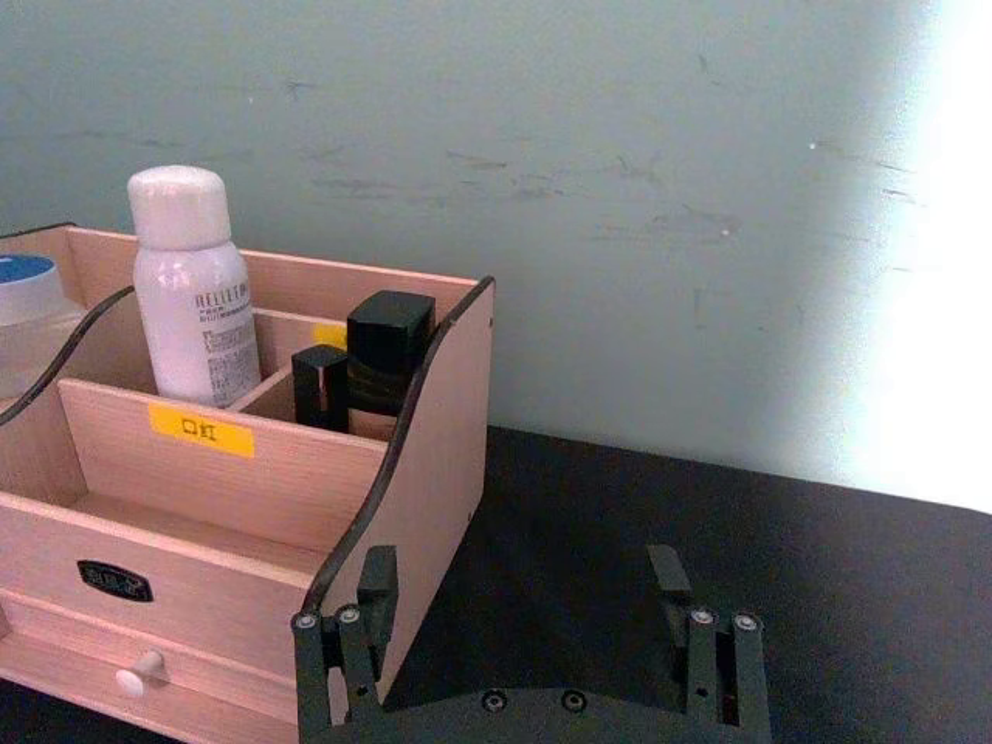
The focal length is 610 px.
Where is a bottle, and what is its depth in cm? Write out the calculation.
Position in the image: (191, 272)
Endpoints: (137, 294), (247, 279)
Apparent span = sqrt((247 - 137)^2 + (294 - 279)^2) = 111 px
Actual span: about 4.3 cm
Depth = focal length * actual span / apparent span = 610 * 4.3 / 111 = 23.6 cm
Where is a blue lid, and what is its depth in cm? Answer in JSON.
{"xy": [33, 270], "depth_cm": 28.8}
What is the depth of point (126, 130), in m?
0.437
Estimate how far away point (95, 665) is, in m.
0.248
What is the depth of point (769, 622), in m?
0.293
